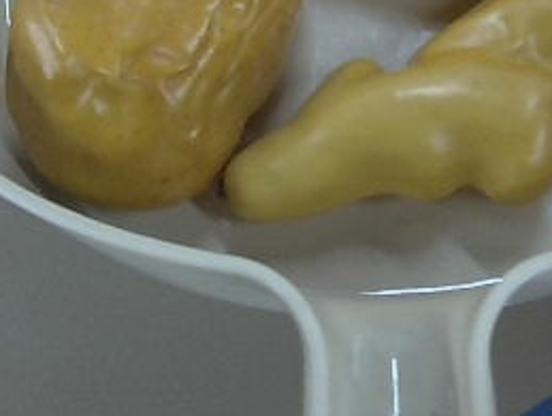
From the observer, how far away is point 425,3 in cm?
21.7

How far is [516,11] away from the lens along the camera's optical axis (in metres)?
0.195

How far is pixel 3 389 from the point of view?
0.450 meters

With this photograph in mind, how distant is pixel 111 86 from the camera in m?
0.182

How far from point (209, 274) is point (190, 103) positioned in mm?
38

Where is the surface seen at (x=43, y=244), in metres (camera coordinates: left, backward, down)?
(0.102, -0.446, 0.016)

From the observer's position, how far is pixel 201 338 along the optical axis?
0.424 meters

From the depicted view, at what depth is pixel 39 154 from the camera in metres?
0.193

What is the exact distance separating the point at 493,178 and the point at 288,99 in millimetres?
48

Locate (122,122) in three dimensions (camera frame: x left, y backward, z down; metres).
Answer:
(0.028, -0.184, -0.016)

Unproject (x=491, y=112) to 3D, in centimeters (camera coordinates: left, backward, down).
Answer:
(-4.2, -18.9, -1.8)

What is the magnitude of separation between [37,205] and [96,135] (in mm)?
22

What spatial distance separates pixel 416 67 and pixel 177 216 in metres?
0.057

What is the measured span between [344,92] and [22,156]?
0.216 ft

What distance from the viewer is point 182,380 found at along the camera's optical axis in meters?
0.426

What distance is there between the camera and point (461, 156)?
0.629 feet

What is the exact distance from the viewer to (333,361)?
153 mm
